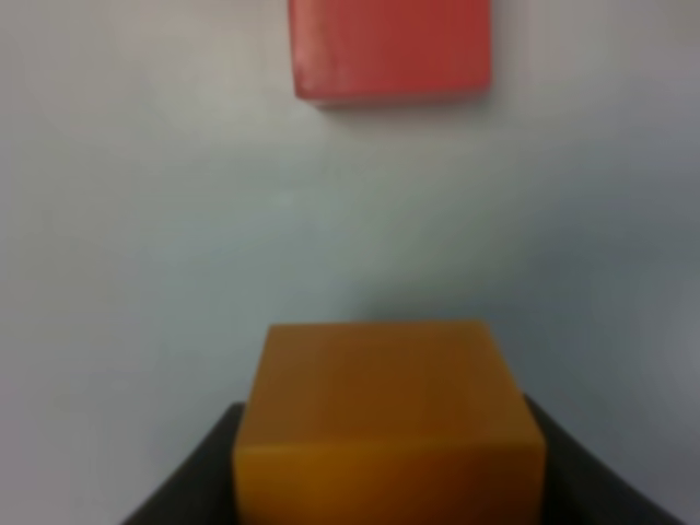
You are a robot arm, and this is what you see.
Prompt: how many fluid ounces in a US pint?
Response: 16 US fl oz

Prompt: Work out whether the spot at pixel x=20, y=79 or the red block @ x=388, y=49 is the more distant one.
Response: The spot at pixel x=20, y=79 lies farther out.

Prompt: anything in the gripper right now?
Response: Looks like an orange block

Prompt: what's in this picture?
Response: A blurry close-up of an orange block between dark gripper parts, with a red block further up on a plain greyish surface.

Prompt: Please compute the straight-line distance between the spot at pixel x=283, y=113 and the spot at pixel x=20, y=79. I need it in cm.
Response: Looks like 6.9 cm.

Prompt: Find the real distance, not the image one, between the spot at pixel x=563, y=170 and the red block @ x=388, y=49. I need it in cm.
Response: About 6.7 cm.

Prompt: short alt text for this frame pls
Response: Orange and red blocks, grey surface

